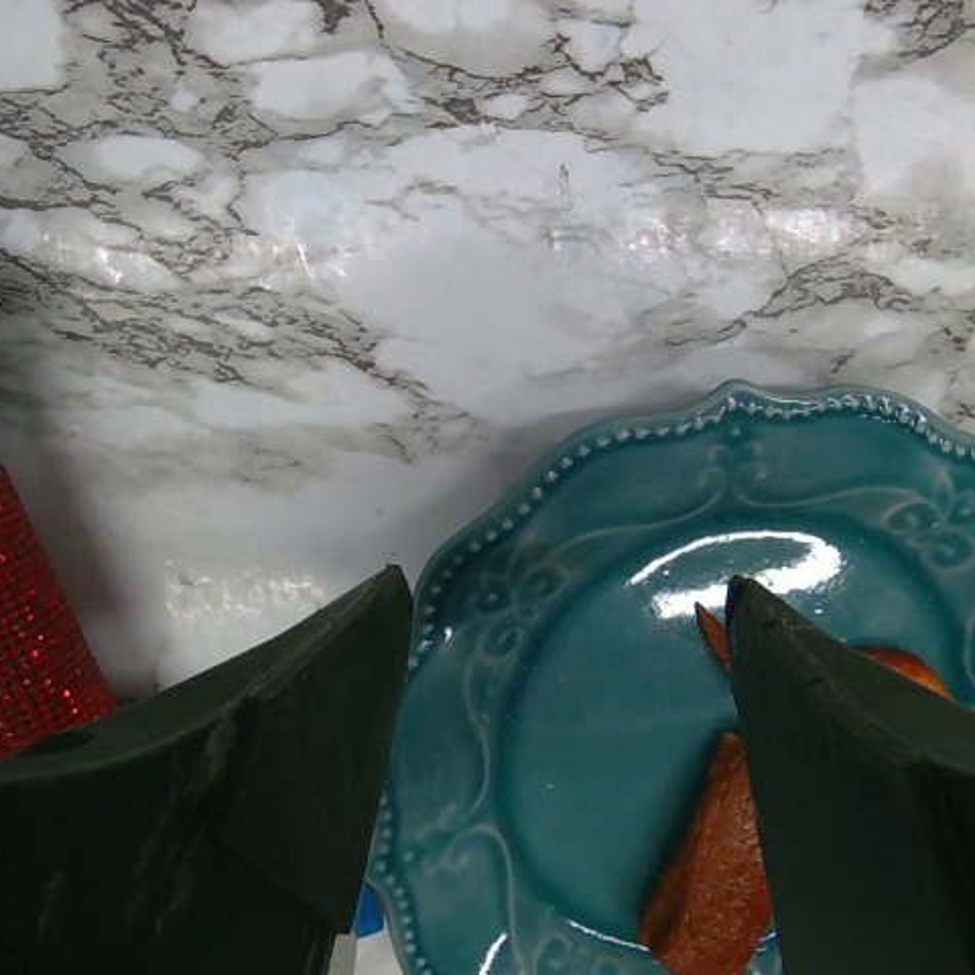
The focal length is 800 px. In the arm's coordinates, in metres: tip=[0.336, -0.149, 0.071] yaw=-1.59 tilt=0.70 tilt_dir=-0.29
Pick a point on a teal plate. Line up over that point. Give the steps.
Teal plate: at (567, 705)
Going straight down, the gripper lands at: (532, 549)
Offset right in the picture ~ 0.010 m
Offset up in the picture ~ -0.047 m
Picture right, in the arm's axes = (cos(yaw), sin(yaw)) = (cos(-1.59), sin(-1.59)) = (-0.019, -1.000)
Picture up, in the arm's axes = (-sin(yaw), cos(yaw)) = (1.000, -0.019)
Move = offset right * picture right + offset up * picture up = 0.010 * (-0.019, -1.000) + (-0.047) * (1.000, -0.019) = (-0.047, -0.009) m
Target = tip + move = (0.336, -0.149) + (-0.047, -0.009) = (0.289, -0.158) m
Distance to move = sqrt((-0.047)**2 + (-0.009)**2) = 0.048 m
Lined up before moving (within 0.02 m)? 0.048 >= 0.02, so no
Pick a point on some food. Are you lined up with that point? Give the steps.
Food: at (705, 919)
Going straight down, the gripper lands at: (532, 549)
Offset right in the picture ~ 0.043 m
Offset up in the picture ~ -0.103 m
Picture right, in the arm's axes = (cos(yaw), sin(yaw)) = (cos(-1.59), sin(-1.59)) = (-0.019, -1.000)
Picture up, in the arm's axes = (-sin(yaw), cos(yaw)) = (1.000, -0.019)
Move = offset right * picture right + offset up * picture up = 0.043 * (-0.019, -1.000) + (-0.103) * (1.000, -0.019) = (-0.104, -0.041) m
Target = tip + move = (0.336, -0.149) + (-0.104, -0.041) = (0.232, -0.190) m
Distance to move = sqrt((-0.104)**2 + (-0.041)**2) = 0.112 m
Lined up (within 0.02 m)? 0.112 >= 0.02, so no
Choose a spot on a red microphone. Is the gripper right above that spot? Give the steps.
Red microphone: at (21, 679)
Going straight down, the gripper lands at: (532, 549)
Offset right in the picture ~ -0.104 m
Offset up in the picture ~ -0.017 m
Picture right, in the arm's axes = (cos(yaw), sin(yaw)) = (cos(-1.59), sin(-1.59)) = (-0.019, -1.000)
Picture up, in the arm's axes = (-sin(yaw), cos(yaw)) = (1.000, -0.019)
Move = offset right * picture right + offset up * picture up = -0.104 * (-0.019, -1.000) + (-0.017) * (1.000, -0.019) = (-0.015, 0.104) m
Target = tip + move = (0.336, -0.149) + (-0.015, 0.104) = (0.321, -0.045) m
Distance to move = sqrt((-0.015)**2 + 0.104**2) = 0.105 m
Lined up (within 0.02 m)? 0.105 >= 0.02, so no
